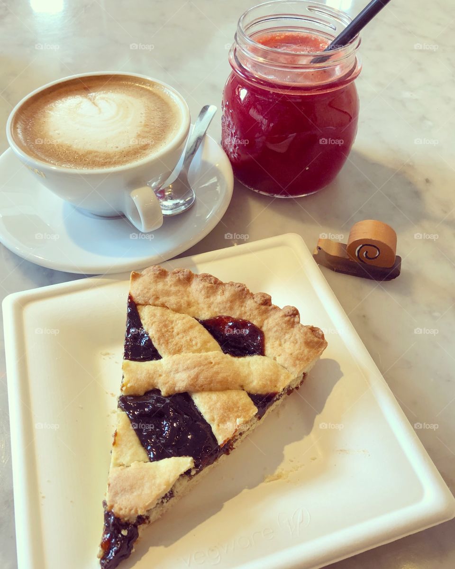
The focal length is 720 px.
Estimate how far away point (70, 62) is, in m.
0.526
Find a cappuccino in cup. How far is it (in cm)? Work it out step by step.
Pixel: (103, 142)
Edge pixels: (8, 121), (178, 157)
Size in pixels = √((178 − 8)² + (157 − 121)²) = 174 px
True size ≈ 9.1 cm
Depth = focal length × true size ÷ size in pixels = 720 × 9.1 ÷ 174 = 37.7 cm
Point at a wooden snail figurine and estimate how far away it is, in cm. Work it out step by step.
Pixel: (363, 252)
Edge pixels: (313, 254), (395, 251)
Size in pixels = √((395 − 313)² + (254 − 251)²) = 82 px
True size ≈ 4.6 cm
Depth = focal length × true size ÷ size in pixels = 720 × 4.6 ÷ 82 = 40.4 cm
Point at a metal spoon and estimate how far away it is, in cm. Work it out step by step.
Pixel: (181, 184)
Edge pixels: (168, 215), (209, 105)
Size in pixels = √((209 − 168)² + (215 − 105)²) = 117 px
True size ≈ 6.8 cm
Depth = focal length × true size ÷ size in pixels = 720 × 6.8 ÷ 117 = 41.8 cm
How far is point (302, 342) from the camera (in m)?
0.344
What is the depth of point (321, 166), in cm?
40.9
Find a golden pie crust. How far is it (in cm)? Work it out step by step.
Pixel: (200, 371)
Edge pixels: (111, 509), (251, 293)
Size in pixels = √((251 − 111)² + (509 − 293)²) = 257 px
True size ≈ 12.1 cm
Depth = focal length × true size ÷ size in pixels = 720 × 12.1 ÷ 257 = 33.9 cm
